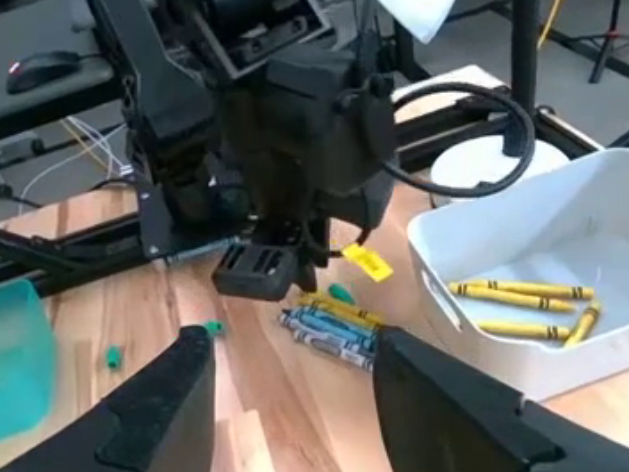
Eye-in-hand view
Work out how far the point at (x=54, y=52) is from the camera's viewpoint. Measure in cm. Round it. Depth: 90 cm.
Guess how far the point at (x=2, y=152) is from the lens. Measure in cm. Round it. Roughly 278 cm from the viewpoint.
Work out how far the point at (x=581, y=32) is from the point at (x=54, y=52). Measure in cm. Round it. About 243 cm apart.
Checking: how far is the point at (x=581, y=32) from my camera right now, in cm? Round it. Close to 266 cm.
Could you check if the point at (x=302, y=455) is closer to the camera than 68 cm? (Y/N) Y.
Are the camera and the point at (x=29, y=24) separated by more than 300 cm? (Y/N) N.
